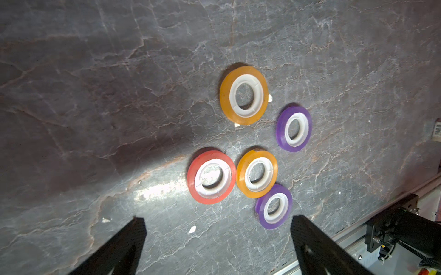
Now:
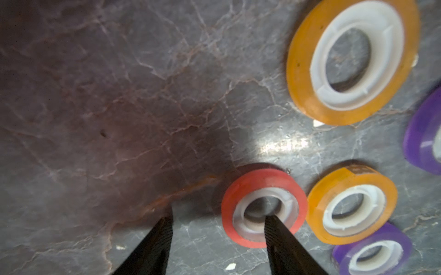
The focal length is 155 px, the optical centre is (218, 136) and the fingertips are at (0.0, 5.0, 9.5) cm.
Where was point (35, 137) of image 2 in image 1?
[60, 126]
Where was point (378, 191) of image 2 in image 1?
[269, 161]
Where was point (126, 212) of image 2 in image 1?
[118, 185]
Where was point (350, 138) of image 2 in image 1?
[252, 133]
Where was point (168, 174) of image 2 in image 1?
[154, 154]
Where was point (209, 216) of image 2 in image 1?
[178, 186]
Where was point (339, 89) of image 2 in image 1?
[243, 108]
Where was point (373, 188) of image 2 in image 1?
[266, 159]
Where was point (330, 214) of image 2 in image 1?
[249, 177]
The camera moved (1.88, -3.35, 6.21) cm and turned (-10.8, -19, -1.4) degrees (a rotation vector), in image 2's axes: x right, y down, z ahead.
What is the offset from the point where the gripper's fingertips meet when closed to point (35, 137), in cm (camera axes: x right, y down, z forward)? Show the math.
Same point in image 1: (60, 126)
Lens distortion: small
Without the rotation = (60, 126) rotated by (10.8, 19, 1.4) degrees = (138, 99)
Disparity in x = 138 - 35 = 103 px
Pixels from centre = 138 - 218 = -80 px
Depth = (focal length * move right - pixels from centre * move ahead) / disparity = (155 * 1.88 - (-80) * 6.21) / 103 = (291.4 - (-496.8)) / 103 = 788.2 / 103 = 7.7 cm
Right of the camera = (x - centre x) * depth / focal length = (35 - 218) * 7.7 / 155 = -9.1 cm
Down from the camera = (y - centre y) * depth / focal length = (137 - 136) * 7.7 / 155 = 0.0 cm
Offset = (right, down, depth) - fingertips = (-9.1, 0.0, 7.7) - (0.0, 5.0, 9.5) = (-9.1, -5.0, -1.8) cm
Between the fingers? no
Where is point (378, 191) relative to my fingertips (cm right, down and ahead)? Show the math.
Same point in image 1: (269, 161)
Lens distortion: small
Without the rotation = (269, 161) rotated by (10.8, 19, 1.4) degrees = (334, 135)
Disparity in y = 135 - 191 = -56 px
Pixels from centre = 135 - 136 = -1 px
Depth = (focal length * move down - pixels from centre * move ahead) / disparity = (155 * (-3.35) - (-1) * 6.21) / (-56) = (-519.25 - (-6.21)) / (-56) = -513.04 / (-56) = 9.2 cm
Right of the camera ~ 9.5 cm
Down from the camera ~ 3.1 cm
Offset = (right, down, depth) - fingertips = (9.5, 3.1, 9.2) - (0.0, 5.0, 9.5) = (9.5, -1.9, -0.3) cm
Between the fingers? no
